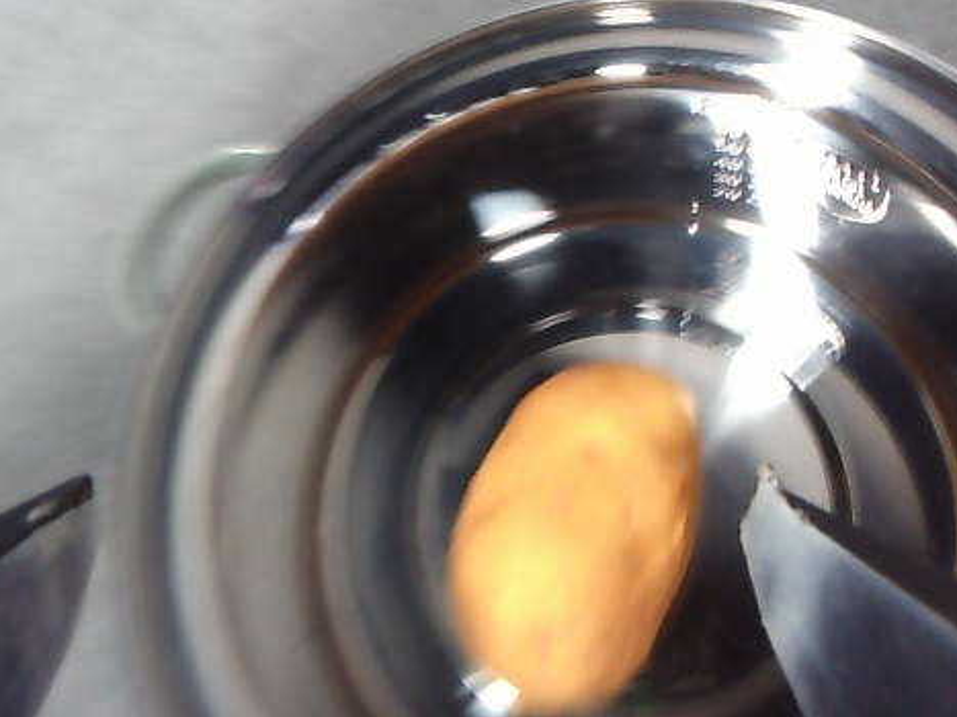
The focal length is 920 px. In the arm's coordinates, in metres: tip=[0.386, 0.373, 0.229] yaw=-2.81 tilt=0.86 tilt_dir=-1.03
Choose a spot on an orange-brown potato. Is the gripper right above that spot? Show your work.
Orange-brown potato: at (574, 533)
Going straight down, the gripper lands at: (521, 618)
Error right in the image ~ 0.014 m
Error up in the image ~ 0.019 m
Image right, in the arm's axes = (cos(yaw), sin(yaw)) = (cos(-2.81), sin(-2.81)) = (-0.946, -0.326)
Image up, in the arm's axes = (-sin(yaw), cos(yaw)) = (0.326, -0.946)
Move = error right * image right + error up * image up = 0.014 * (-0.946, -0.326) + 0.019 * (0.326, -0.946) = (-0.007, -0.023) m
Goal = tip + move = (0.386, 0.373) + (-0.007, -0.023) = (0.379, 0.350) m
Distance to move = sqrt((-0.007)**2 + (-0.023)**2) = 0.024 m
Lined up (within 0.02 m)? 0.024 >= 0.02, so no
